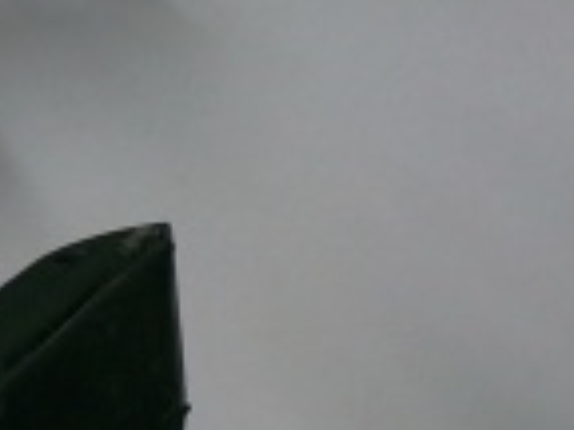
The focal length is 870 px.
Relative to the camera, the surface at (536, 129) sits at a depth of 25.9 centimeters.
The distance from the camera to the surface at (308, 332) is 24.3 centimeters.
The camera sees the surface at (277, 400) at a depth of 23.3 centimeters.
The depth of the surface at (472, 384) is 21.4 centimeters.
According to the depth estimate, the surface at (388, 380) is 22.4 centimeters from the camera.
